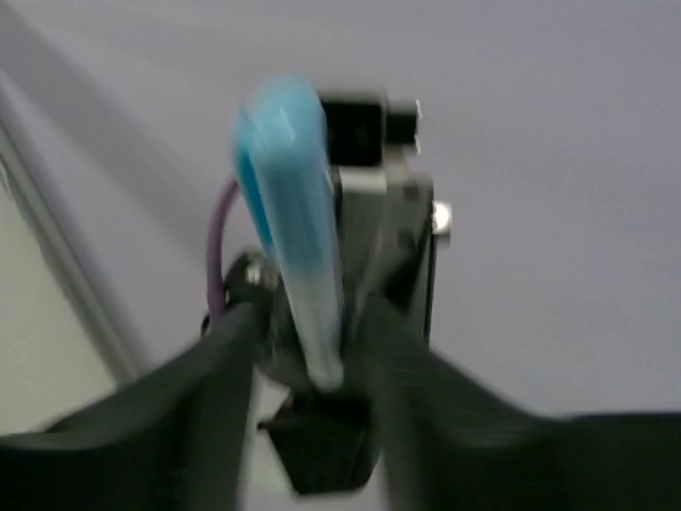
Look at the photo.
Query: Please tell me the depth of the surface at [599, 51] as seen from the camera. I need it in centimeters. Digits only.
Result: 57.8
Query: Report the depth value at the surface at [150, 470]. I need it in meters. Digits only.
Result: 0.067
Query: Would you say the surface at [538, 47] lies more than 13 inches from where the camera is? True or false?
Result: True
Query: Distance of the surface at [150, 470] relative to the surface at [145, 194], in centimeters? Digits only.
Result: 62.2
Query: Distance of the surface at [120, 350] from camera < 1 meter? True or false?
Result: True
